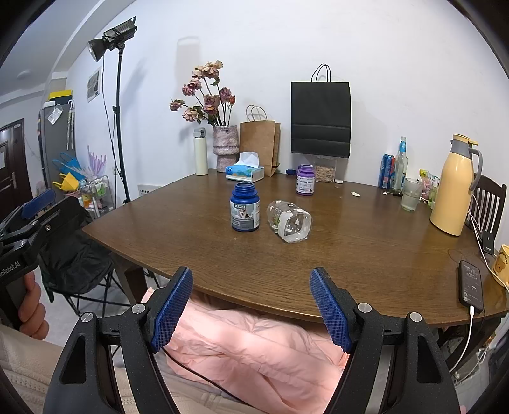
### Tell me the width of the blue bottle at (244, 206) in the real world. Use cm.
About 6.3 centimetres

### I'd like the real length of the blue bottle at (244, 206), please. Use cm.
About 10.7 centimetres

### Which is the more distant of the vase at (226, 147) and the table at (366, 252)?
The vase

